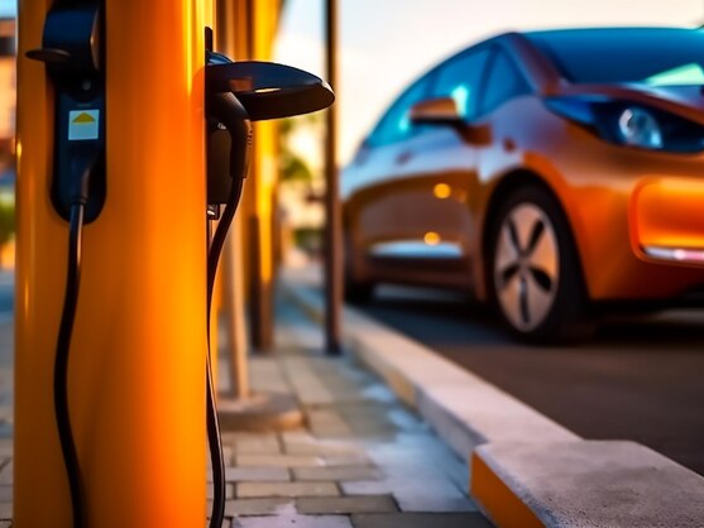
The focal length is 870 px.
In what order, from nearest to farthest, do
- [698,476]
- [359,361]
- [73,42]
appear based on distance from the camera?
[73,42] < [698,476] < [359,361]

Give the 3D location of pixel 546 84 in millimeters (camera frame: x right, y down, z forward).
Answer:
(1013, -937, 4539)

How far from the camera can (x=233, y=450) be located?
3050 millimetres

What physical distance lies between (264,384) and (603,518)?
2.68 metres

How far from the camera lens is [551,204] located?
440 centimetres

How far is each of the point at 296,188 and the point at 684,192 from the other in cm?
3696

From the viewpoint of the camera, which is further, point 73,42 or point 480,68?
point 480,68

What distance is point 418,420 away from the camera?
3544 millimetres

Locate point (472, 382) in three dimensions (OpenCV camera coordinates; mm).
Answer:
(493, 485, 3580)

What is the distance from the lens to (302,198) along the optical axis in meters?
11.7

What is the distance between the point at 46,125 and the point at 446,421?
1.83 metres

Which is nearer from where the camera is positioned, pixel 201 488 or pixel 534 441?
pixel 201 488

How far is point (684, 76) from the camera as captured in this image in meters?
4.12

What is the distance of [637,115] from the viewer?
4.02 meters

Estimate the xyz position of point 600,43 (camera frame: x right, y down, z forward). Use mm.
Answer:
(1317, -1166, 4612)

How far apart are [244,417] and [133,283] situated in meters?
1.75

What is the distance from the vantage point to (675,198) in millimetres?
3843

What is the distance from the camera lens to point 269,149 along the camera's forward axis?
7182mm

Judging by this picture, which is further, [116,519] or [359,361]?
[359,361]

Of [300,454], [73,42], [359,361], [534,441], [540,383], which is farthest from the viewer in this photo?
[359,361]

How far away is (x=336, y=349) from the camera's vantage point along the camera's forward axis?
18.0 ft

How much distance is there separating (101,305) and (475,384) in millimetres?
2115

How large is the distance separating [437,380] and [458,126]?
2.12 metres
